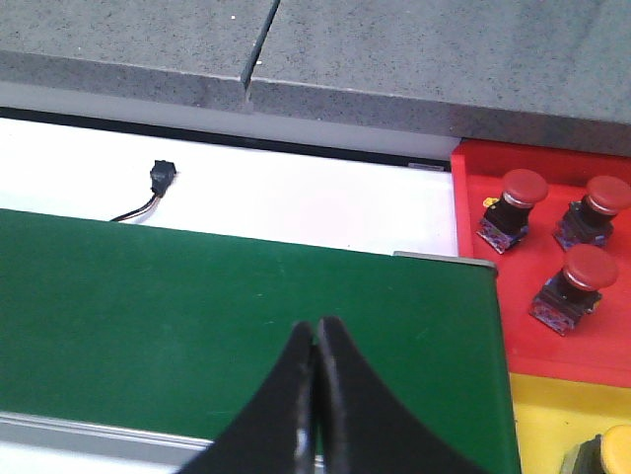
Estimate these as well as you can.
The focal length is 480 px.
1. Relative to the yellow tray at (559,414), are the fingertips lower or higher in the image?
higher
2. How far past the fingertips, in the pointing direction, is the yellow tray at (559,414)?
approx. 197 millimeters
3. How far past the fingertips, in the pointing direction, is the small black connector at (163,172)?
approx. 381 millimeters
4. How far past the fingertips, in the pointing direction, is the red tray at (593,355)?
approx. 237 millimeters
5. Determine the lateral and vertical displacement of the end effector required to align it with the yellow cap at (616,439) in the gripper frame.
148 millimeters to the right, 114 millimeters down
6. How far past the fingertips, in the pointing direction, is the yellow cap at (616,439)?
approx. 94 millimeters
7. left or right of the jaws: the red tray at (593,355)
right
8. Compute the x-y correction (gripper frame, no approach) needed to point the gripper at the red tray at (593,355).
221 millimeters to the right, 165 millimeters down
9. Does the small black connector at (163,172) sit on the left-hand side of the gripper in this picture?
yes
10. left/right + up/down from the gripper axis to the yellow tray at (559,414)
180 millimeters to the right, 189 millimeters down
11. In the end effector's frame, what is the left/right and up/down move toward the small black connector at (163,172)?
157 millimeters to the left, 51 millimeters down
